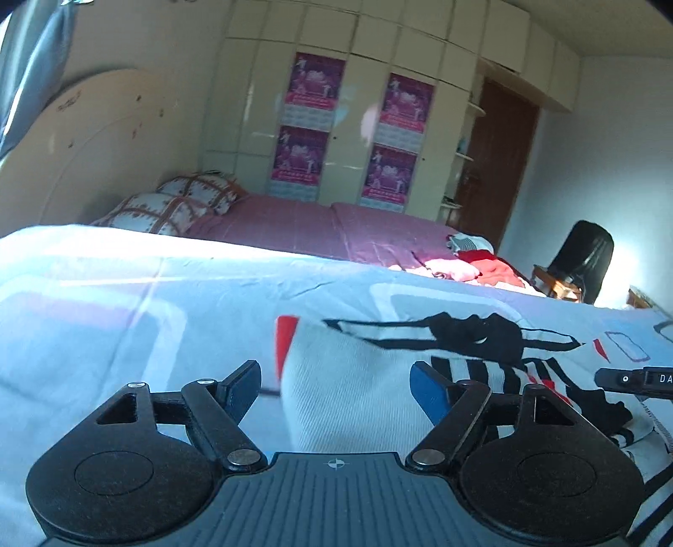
camera to the pale blue patterned sheet at pixel [126, 295] distance pls
Tell me briefly. -> 0.24 m, roughly.
How far from the camera would you say the point at [281, 32] is? Answer in a sentence. -> I'd say 1.72 m.
How far does the camera sit from the point at [505, 60]? Tell me briefly. -> About 1.92 m.
